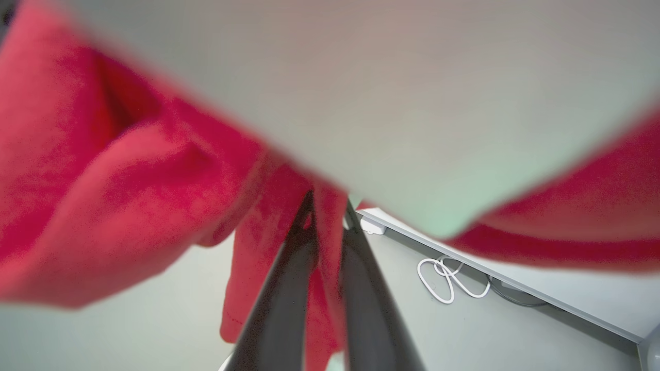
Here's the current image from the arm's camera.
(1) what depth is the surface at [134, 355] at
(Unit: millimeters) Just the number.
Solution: 578
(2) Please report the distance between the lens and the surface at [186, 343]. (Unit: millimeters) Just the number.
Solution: 599
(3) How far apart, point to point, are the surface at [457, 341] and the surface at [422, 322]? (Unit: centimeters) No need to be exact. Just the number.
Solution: 9
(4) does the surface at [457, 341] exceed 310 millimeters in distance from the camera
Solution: Yes.
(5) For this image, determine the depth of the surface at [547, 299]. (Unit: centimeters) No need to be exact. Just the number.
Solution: 61
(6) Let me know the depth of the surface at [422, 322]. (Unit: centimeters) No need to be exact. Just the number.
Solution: 65
